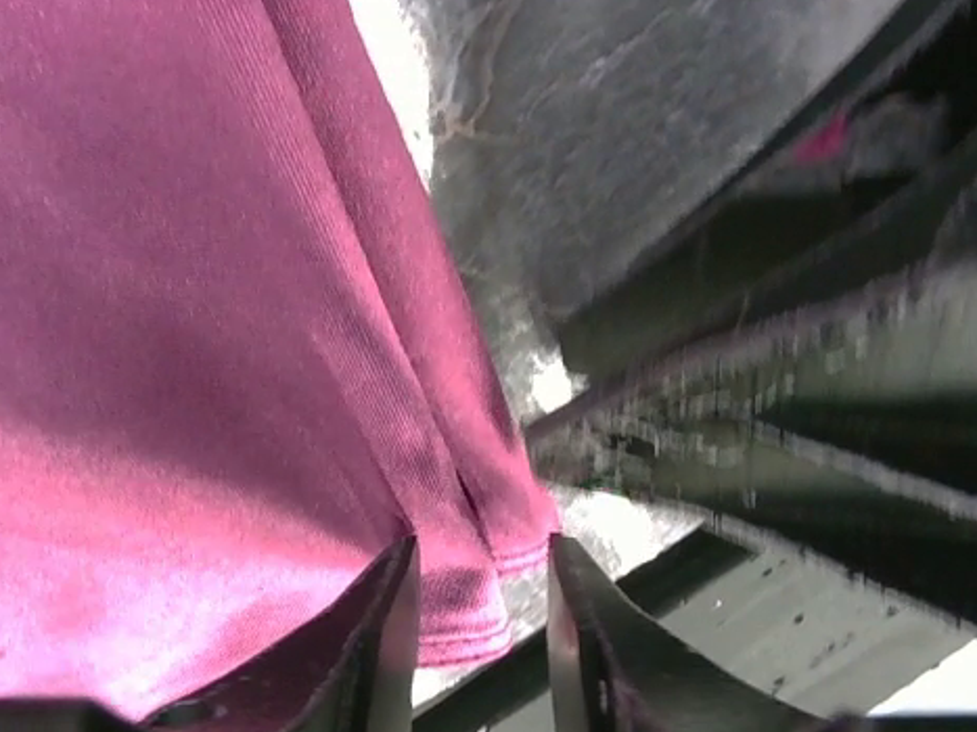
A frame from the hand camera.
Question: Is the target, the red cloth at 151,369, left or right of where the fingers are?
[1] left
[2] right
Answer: [1]

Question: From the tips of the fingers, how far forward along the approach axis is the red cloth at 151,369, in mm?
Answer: 9 mm

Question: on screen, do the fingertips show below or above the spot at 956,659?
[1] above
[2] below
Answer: [1]

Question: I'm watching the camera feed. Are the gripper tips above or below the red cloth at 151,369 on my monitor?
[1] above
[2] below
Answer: [2]

